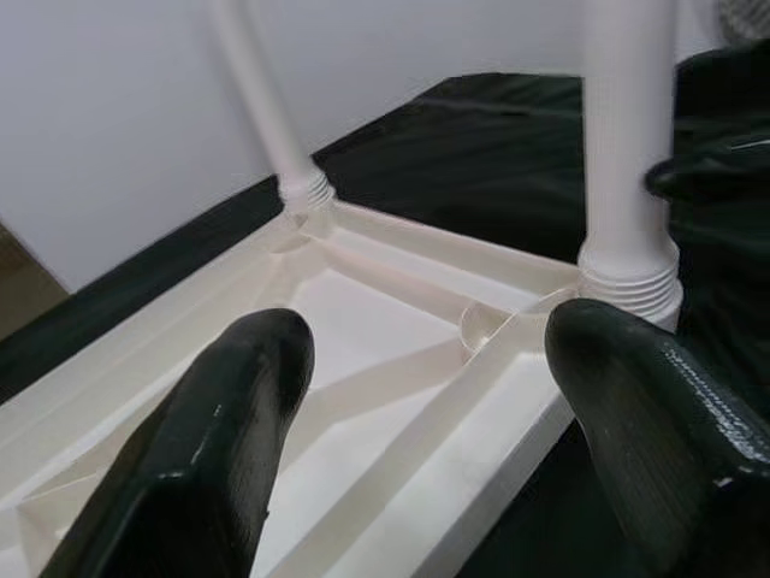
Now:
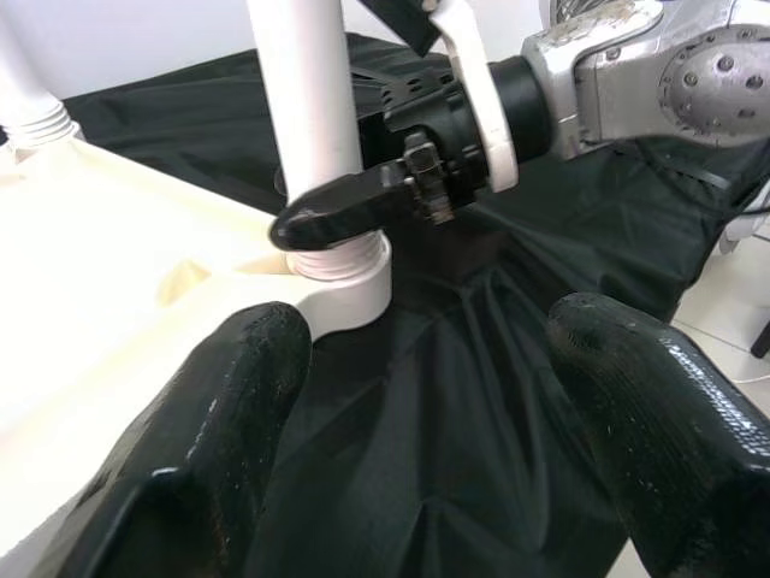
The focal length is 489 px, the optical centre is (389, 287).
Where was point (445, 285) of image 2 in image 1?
hidden
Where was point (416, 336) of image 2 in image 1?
hidden
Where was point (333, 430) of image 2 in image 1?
hidden
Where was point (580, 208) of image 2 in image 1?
out of view
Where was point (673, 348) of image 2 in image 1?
on the gripper
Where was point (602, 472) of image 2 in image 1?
on the gripper
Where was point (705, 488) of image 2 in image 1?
on the gripper
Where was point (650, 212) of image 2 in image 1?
out of view
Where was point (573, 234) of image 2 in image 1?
out of view
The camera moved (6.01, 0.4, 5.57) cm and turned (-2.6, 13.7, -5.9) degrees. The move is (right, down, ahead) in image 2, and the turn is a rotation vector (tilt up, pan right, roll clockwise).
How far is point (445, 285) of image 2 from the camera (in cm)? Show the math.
Same point in image 1: hidden, so can't triangulate
Depth by eye ≈ 28.4 cm
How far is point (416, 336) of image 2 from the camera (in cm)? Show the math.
Same point in image 1: hidden, so can't triangulate
Depth by eye ≈ 25.5 cm
